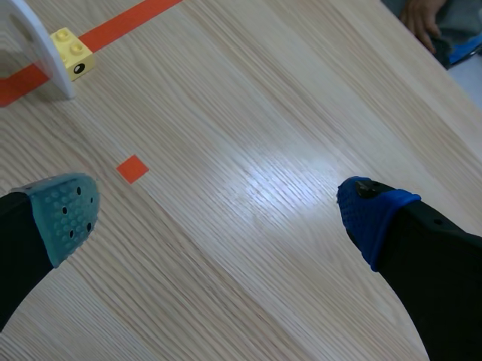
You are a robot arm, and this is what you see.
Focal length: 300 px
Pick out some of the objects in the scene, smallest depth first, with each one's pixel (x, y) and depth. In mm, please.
white plastic board: [32, 37]; 198 mm
yellow toy block: [77, 59]; 243 mm
red tape strip: [24, 81]; 245 mm
red square sticker: [132, 168]; 256 mm

